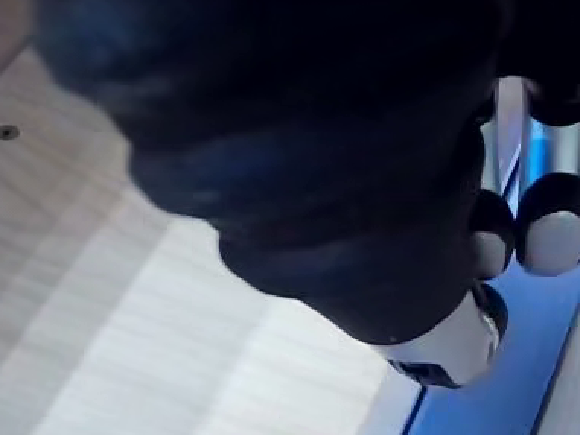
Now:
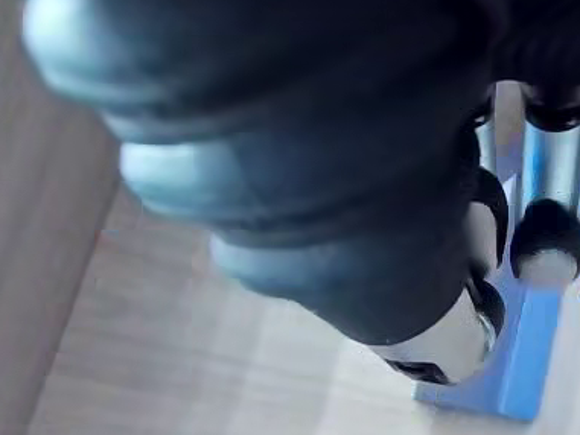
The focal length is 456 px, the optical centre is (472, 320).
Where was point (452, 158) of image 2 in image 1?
on the gripper
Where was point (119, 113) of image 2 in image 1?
on the gripper
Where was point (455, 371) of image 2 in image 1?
on the gripper
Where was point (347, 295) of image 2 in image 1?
on the gripper
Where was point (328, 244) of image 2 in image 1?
on the gripper
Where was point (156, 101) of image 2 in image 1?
on the gripper
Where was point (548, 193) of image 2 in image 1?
moved
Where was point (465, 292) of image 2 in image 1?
on the gripper
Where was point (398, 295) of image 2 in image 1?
on the gripper
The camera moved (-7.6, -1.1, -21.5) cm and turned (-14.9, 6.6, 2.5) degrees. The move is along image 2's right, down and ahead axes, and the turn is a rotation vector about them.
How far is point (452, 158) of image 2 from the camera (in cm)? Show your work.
Match in image 1: it moves with the camera, so can't triangulate
Depth ≈ 6.3 cm
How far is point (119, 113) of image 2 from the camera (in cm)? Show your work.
Match in image 1: it moves with the camera, so can't triangulate
Depth ≈ 4.8 cm
